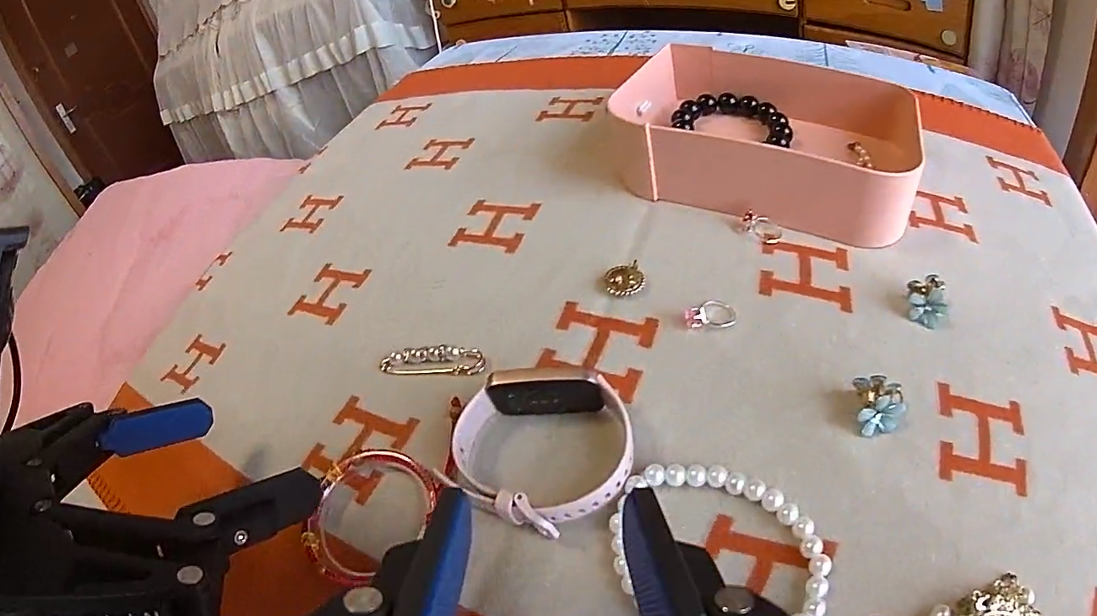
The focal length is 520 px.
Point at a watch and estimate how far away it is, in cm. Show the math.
Position in the image: (518, 392)
Endpoints: (499, 516), (593, 370)
Size in the image = √((593 − 499)² + (516 − 370)²) = 174 px
Actual size ≈ 6.2 cm
Depth = focal length × actual size ÷ size in the image = 520 × 6.2 ÷ 174 = 18.5 cm
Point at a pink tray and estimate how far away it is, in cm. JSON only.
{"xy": [808, 187], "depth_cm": 21.4}
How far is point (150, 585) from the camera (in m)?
0.091
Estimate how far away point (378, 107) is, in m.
0.471
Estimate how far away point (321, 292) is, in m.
0.294
